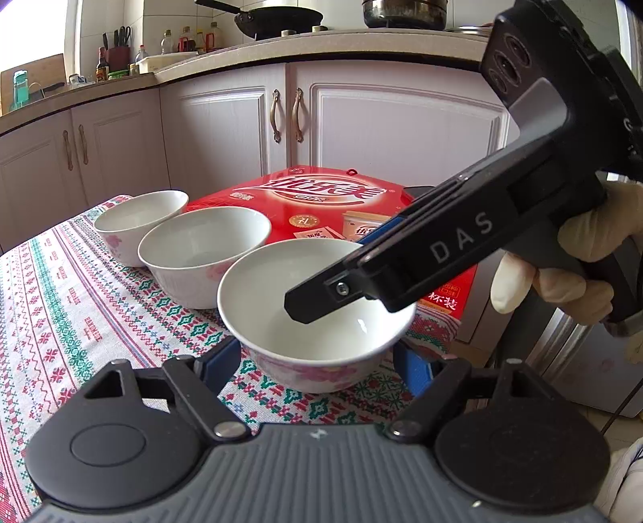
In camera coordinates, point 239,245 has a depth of 0.269 meters.
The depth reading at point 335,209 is 0.433 meters.
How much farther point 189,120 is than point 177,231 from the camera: 0.639 meters.
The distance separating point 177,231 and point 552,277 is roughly 0.282 meters.
